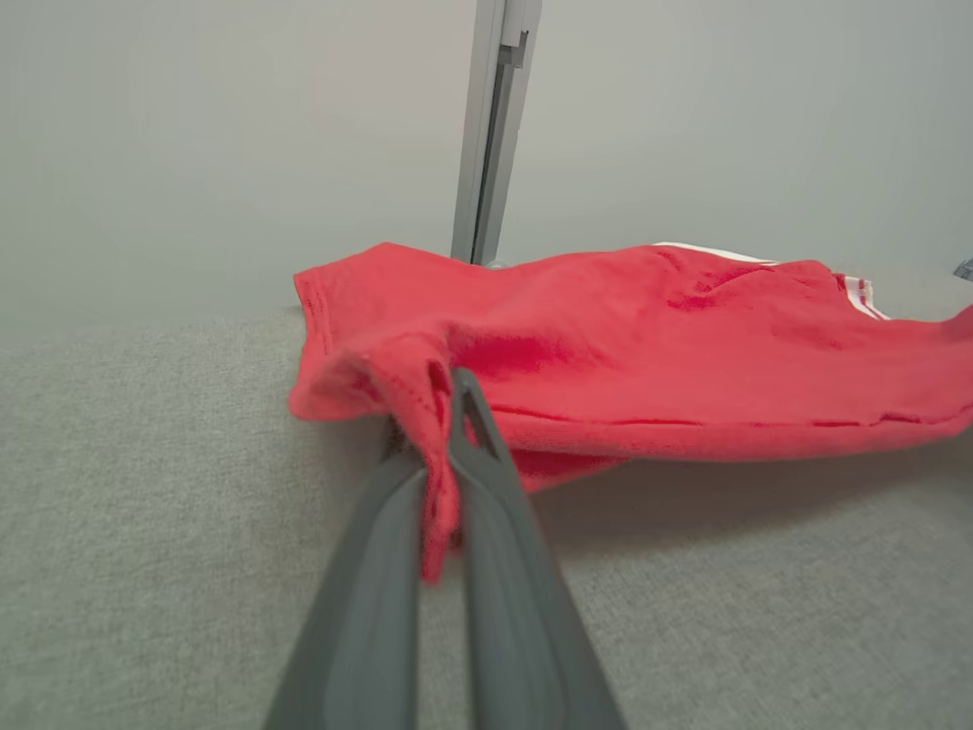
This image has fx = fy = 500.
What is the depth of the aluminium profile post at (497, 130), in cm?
57.4
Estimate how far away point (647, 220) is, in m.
0.674
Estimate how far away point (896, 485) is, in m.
0.207
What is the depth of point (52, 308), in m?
0.516
